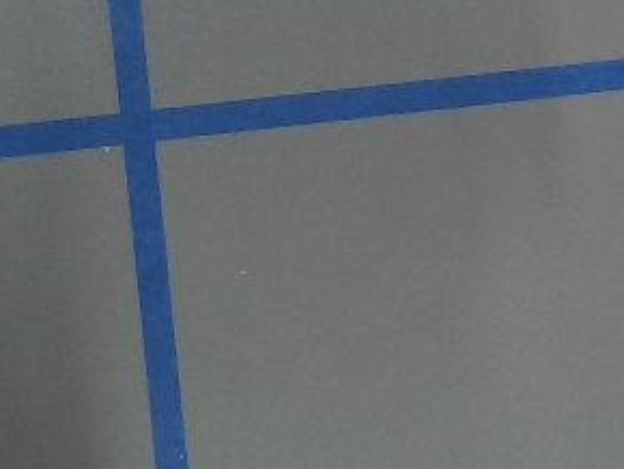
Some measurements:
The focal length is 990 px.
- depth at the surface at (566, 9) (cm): 31.7
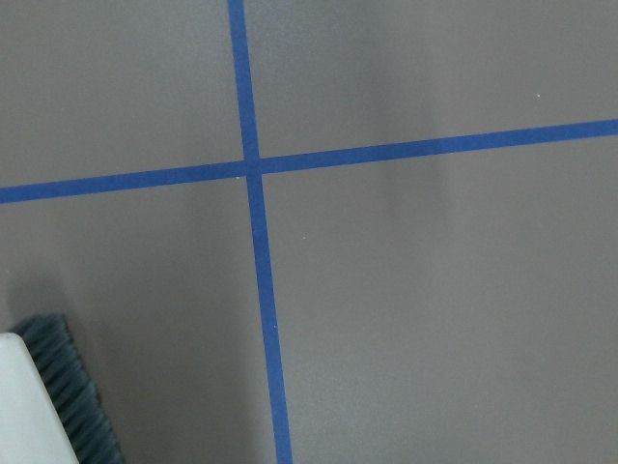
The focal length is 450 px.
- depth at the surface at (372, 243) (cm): 28.8
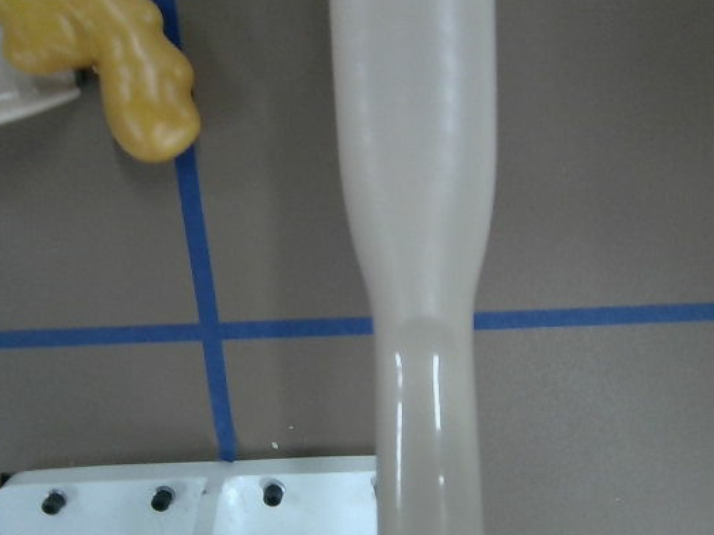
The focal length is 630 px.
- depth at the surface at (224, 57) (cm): 28.1
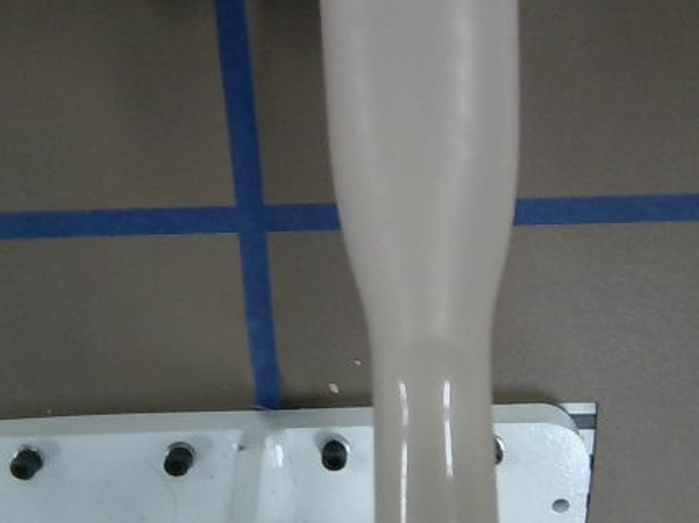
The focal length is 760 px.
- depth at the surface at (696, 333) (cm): 28.2
